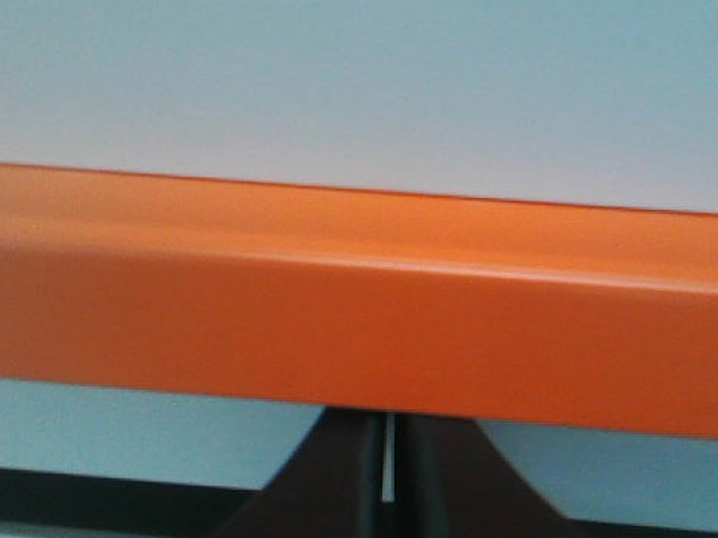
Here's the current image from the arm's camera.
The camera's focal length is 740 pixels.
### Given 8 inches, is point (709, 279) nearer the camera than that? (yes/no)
yes

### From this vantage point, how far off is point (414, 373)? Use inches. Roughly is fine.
4 inches

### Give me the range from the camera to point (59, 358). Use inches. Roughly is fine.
4 inches

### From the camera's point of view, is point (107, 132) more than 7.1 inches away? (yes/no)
no

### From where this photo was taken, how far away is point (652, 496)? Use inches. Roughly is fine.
6 inches

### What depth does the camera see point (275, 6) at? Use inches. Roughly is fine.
4 inches

